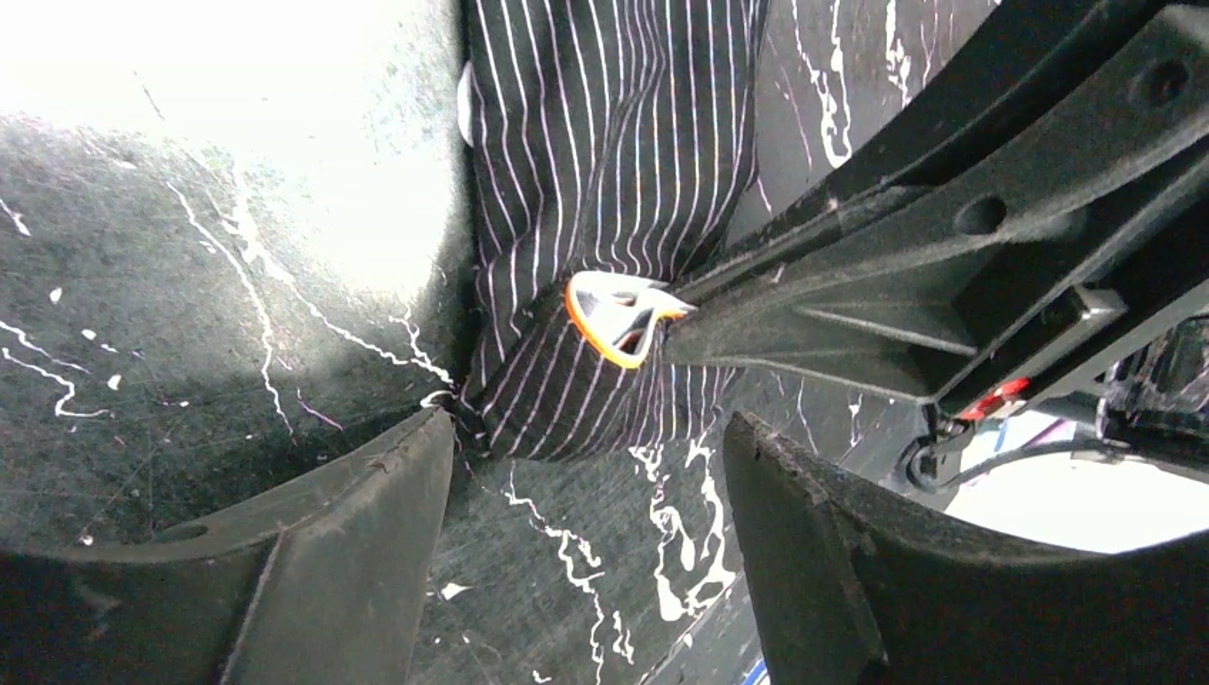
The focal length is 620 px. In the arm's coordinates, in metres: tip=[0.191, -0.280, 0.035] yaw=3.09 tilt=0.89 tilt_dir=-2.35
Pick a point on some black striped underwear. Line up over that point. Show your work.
Black striped underwear: at (615, 79)
Going straight down, the gripper lands at: (580, 420)
Error right in the picture ≈ 0.020 m
Error up in the picture ≈ 0.080 m
Picture right, in the arm's axes = (cos(yaw), sin(yaw)) = (cos(3.09), sin(3.09)) = (-0.999, 0.052)
Picture up, in the arm's axes = (-sin(yaw), cos(yaw)) = (-0.052, -0.999)
Move = error right * picture right + error up * picture up = 0.020 * (-0.999, 0.052) + 0.080 * (-0.052, -0.999) = (-0.024, -0.079) m
Target = tip + move = (0.191, -0.280) + (-0.024, -0.079) = (0.167, -0.359) m
Distance to move = sqrt((-0.024)^2 + (-0.079)^2) = 0.083 m
Lined up before moving (within 0.02 m)? 0.083 >= 0.02, so no
